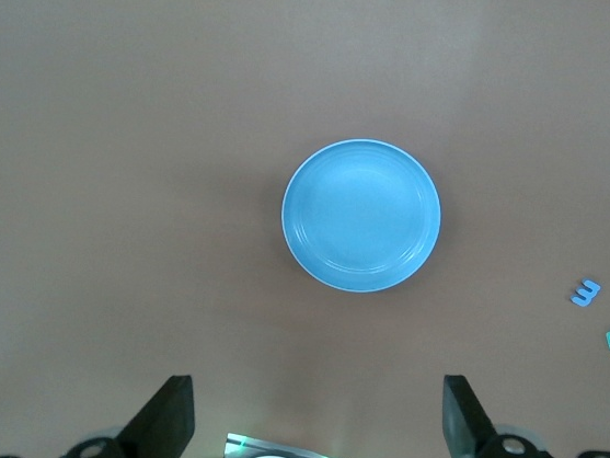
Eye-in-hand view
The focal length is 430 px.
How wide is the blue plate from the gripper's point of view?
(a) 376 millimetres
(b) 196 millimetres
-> b
